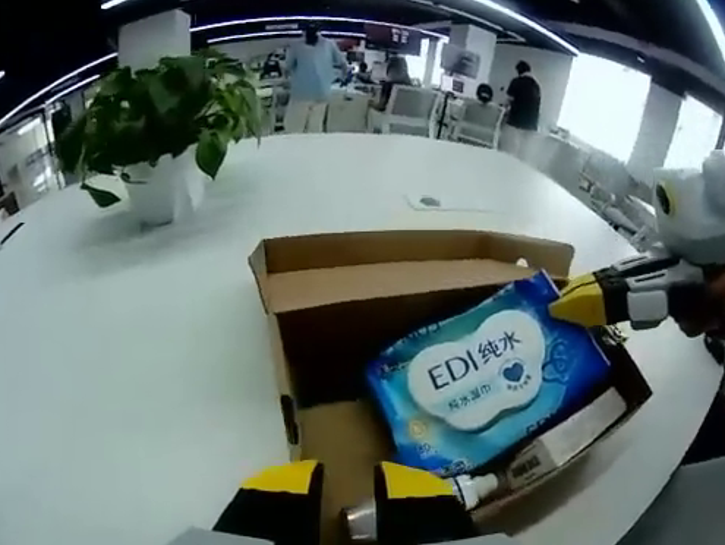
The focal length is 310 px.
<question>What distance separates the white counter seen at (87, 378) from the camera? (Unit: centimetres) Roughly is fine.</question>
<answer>21 cm</answer>
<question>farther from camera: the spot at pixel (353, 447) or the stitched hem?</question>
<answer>not in frame</answer>
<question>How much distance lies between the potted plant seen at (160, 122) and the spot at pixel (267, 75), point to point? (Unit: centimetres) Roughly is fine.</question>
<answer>528 cm</answer>
